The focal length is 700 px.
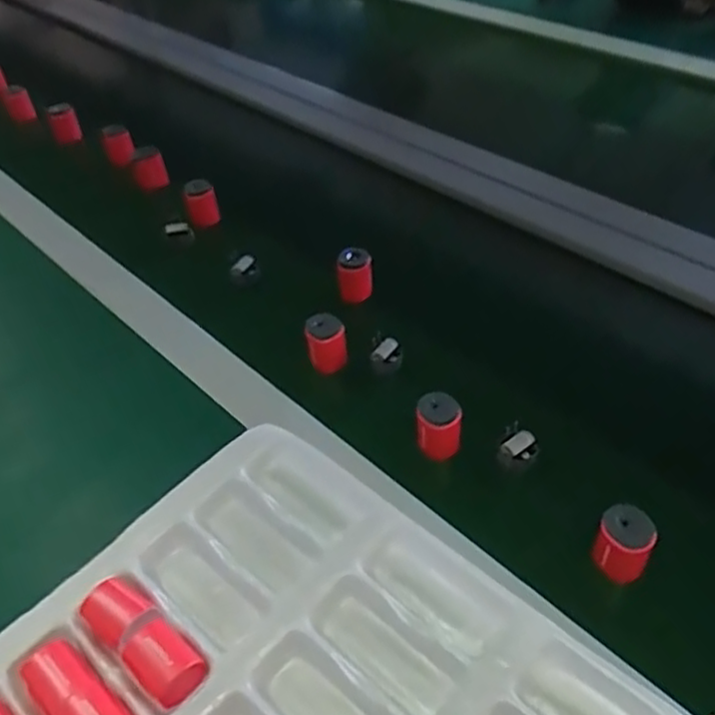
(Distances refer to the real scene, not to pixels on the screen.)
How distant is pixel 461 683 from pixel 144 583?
0.20m

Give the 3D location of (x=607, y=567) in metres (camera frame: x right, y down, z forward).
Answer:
(0.150, 0.126, 0.419)

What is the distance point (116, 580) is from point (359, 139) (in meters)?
0.63

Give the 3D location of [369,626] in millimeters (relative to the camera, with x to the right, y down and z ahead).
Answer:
(7, 156, 405)

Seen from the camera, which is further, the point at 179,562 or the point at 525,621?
the point at 179,562

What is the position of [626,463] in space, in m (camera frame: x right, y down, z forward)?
(0.254, 0.101, 0.661)

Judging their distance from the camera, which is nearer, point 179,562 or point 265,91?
point 179,562

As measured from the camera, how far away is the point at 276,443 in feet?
1.61

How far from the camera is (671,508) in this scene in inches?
25.39

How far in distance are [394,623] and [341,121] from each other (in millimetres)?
660

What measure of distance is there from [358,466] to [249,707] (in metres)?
0.16

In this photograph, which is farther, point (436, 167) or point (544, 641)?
point (436, 167)

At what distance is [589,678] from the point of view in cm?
36.9

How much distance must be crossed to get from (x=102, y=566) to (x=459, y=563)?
21.9 cm

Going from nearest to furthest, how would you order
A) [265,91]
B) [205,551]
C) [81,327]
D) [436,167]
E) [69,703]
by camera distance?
[69,703]
[205,551]
[81,327]
[436,167]
[265,91]

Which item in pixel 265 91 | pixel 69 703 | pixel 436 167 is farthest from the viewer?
pixel 265 91

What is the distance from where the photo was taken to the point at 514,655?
0.38 metres

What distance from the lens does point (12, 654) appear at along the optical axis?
0.39m

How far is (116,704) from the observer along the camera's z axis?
1.213 ft

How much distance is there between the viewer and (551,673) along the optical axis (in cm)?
37.3

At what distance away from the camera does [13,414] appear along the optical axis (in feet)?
2.07

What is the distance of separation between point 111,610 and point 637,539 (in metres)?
0.31

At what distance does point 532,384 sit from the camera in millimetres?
678
